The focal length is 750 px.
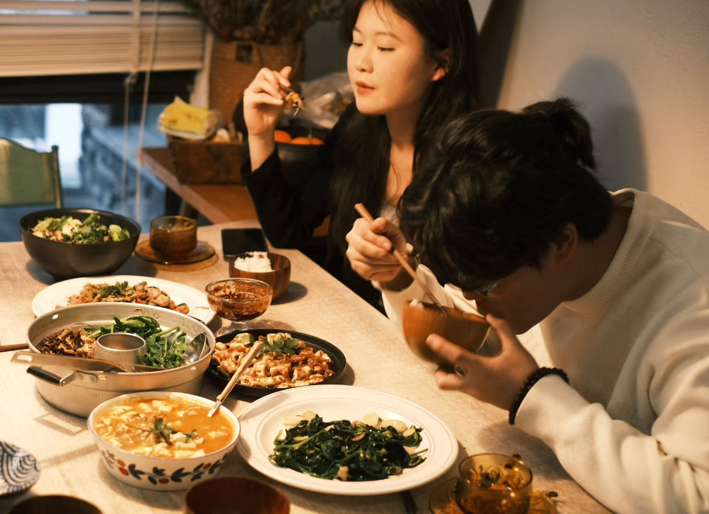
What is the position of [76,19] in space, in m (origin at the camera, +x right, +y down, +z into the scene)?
(-1.32, -1.12, 3.54)

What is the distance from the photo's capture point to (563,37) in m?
2.53

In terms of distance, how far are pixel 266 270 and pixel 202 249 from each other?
349 mm

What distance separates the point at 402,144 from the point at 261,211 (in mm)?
498

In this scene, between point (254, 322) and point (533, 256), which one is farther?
point (254, 322)

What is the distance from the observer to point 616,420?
1227 millimetres

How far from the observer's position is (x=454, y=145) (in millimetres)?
1228

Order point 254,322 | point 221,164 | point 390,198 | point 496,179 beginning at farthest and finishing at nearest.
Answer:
point 221,164 > point 390,198 > point 254,322 > point 496,179

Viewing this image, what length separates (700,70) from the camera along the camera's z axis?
1.97 m

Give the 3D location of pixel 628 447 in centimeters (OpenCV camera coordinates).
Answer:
(44, 30, 119)

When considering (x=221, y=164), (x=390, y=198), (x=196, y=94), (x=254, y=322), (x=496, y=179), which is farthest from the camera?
(x=196, y=94)

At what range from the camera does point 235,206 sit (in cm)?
304

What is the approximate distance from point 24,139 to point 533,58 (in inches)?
105

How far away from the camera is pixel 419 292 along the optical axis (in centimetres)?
180

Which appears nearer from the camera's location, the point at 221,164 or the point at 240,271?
the point at 240,271

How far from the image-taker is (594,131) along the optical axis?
237 cm

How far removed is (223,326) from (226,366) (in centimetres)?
30

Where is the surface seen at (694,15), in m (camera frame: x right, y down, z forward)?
(0.91, -0.65, 1.99)

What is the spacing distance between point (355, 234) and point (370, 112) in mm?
647

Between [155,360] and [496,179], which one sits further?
[155,360]

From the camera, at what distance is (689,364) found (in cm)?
121

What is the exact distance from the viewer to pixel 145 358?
1.39 m

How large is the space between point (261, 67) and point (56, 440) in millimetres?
2638
